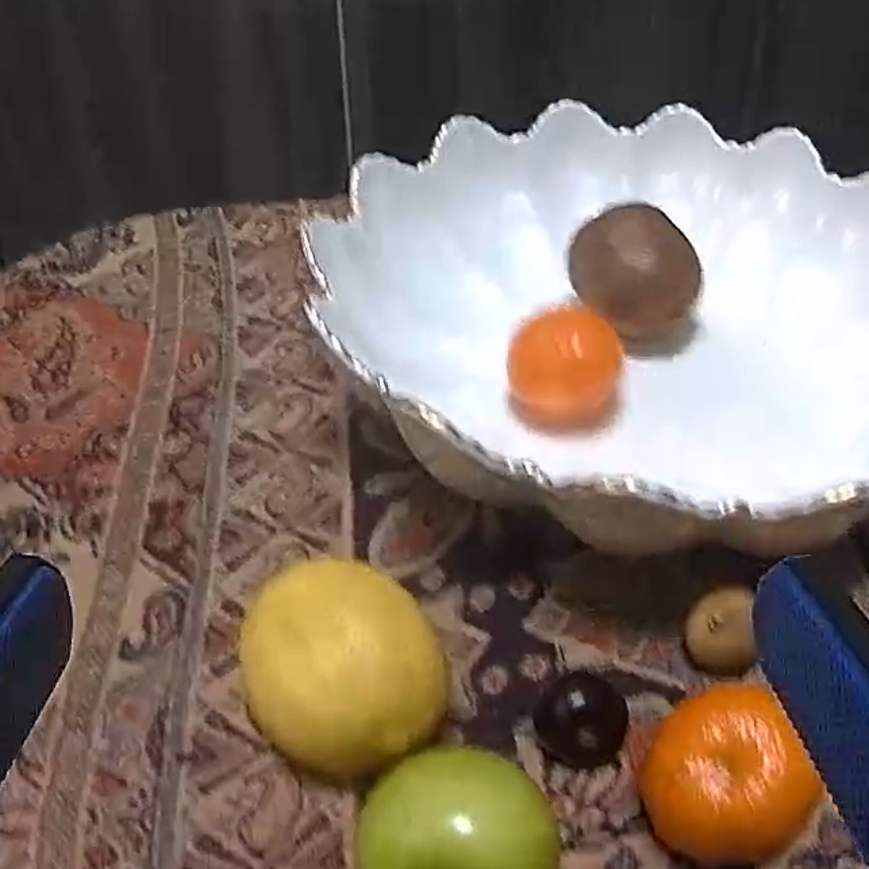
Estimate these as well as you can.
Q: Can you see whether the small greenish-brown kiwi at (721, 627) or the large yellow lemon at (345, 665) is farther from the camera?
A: The small greenish-brown kiwi.
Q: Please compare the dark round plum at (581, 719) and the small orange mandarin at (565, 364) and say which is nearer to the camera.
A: The dark round plum.
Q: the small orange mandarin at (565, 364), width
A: 4.4 cm.
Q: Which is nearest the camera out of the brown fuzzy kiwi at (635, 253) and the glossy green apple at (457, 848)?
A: The glossy green apple.
